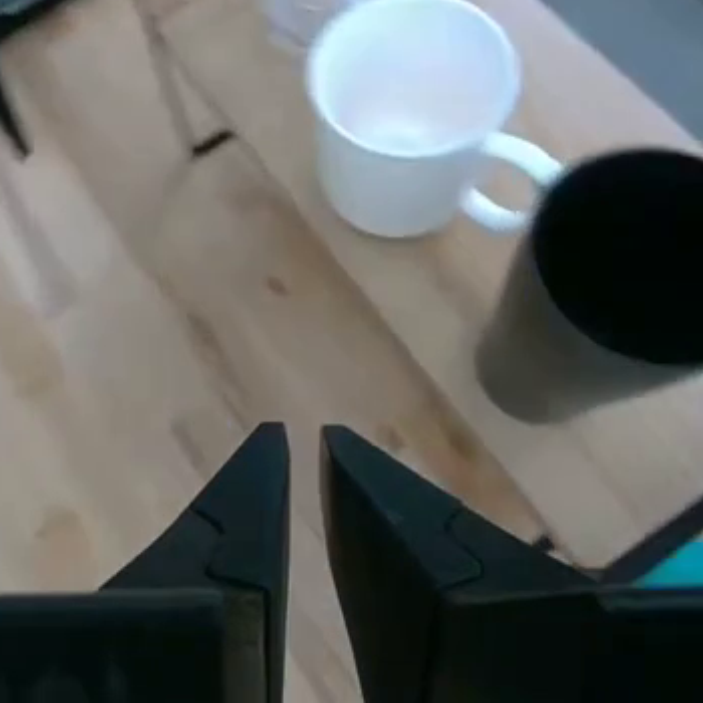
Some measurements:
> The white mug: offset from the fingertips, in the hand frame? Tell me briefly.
I'd say 6.6cm to the right, 6.4cm up and 25.0cm forward.
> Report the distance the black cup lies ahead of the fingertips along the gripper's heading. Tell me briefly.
14.8cm or so.
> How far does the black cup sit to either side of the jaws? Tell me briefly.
Roughly 14.1cm to the right.
